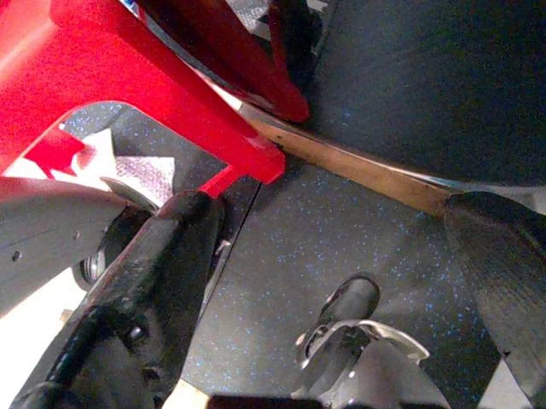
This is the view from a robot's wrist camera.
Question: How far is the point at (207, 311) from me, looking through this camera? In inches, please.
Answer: 25.1in

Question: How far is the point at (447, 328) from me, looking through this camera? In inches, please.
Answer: 21.8in

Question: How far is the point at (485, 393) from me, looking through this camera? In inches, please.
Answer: 20.8in

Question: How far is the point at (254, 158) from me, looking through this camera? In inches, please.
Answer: 20.5in

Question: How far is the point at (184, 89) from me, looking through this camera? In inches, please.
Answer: 12.0in

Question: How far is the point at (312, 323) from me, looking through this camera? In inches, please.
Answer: 23.5in

